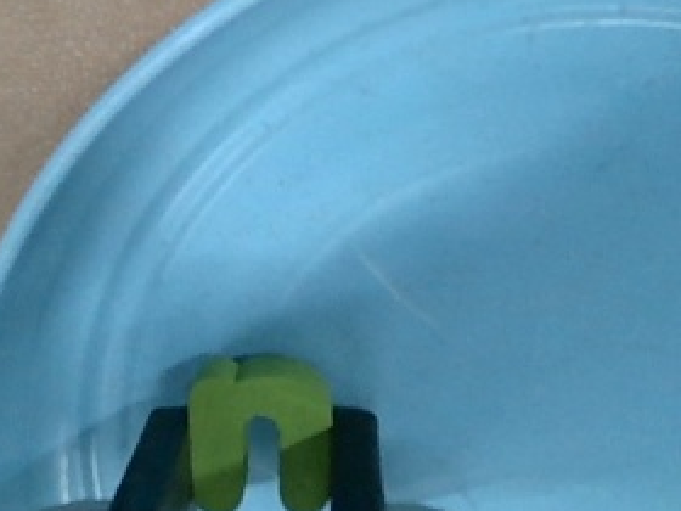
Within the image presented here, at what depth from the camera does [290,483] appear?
15.6 cm

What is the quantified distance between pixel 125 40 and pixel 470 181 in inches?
2.33

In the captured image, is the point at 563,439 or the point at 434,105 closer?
the point at 434,105

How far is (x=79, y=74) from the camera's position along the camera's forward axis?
0.15m

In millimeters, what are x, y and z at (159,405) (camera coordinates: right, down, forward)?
(-31, 25, 164)

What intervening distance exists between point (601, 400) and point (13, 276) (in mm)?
94

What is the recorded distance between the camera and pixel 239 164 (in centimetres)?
14.5

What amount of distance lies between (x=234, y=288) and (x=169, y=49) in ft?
0.16

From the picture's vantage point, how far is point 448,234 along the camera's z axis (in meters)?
0.15

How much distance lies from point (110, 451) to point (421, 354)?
2.20 inches

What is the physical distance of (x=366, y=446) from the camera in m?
0.15

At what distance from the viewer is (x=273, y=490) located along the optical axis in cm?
17.0

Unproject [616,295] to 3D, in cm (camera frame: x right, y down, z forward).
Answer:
(4.3, 0.6, 15.1)

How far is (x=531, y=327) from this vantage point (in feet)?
0.51

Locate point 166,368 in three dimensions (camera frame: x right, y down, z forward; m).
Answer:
(-0.029, 0.019, 0.161)

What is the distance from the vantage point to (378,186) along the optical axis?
14.8cm

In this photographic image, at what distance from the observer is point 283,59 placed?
133 mm

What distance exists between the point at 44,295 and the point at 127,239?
0.01m

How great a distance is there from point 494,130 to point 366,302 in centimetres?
3.5
